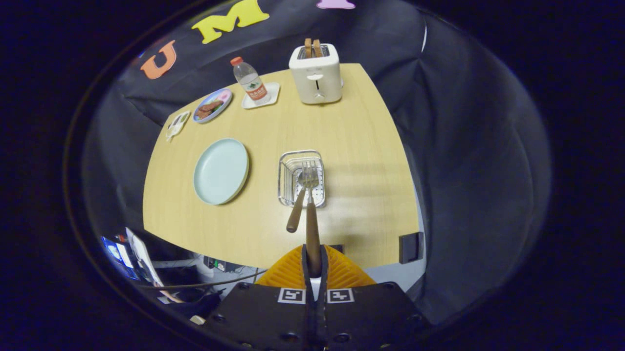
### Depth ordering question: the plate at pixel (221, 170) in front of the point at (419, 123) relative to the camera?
yes

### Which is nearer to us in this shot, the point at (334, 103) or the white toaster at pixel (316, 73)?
That would be the white toaster at pixel (316, 73).

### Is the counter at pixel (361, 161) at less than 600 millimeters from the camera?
yes

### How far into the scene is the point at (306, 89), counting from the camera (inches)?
Around 14.0 inches.

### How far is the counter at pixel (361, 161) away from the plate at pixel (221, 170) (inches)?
Around 15.0 inches, point to point.

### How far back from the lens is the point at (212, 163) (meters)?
Estimated at 0.412 meters.

